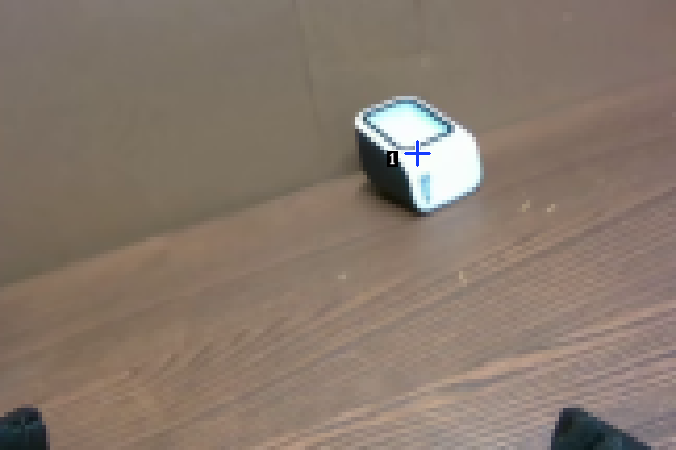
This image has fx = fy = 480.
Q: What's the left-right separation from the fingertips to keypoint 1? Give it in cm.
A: right: 12.8 centimeters
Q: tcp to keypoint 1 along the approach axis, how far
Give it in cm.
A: 41.4 centimeters
